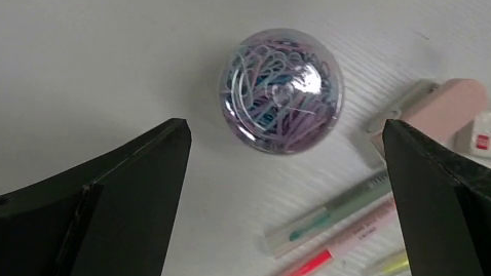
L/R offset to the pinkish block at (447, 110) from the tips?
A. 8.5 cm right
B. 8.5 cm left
A
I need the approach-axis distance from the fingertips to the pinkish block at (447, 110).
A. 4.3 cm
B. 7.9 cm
A
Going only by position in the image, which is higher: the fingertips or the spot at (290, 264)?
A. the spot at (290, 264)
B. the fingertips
B
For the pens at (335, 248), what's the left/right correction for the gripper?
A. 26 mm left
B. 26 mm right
B
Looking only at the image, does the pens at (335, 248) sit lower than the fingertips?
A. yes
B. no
A
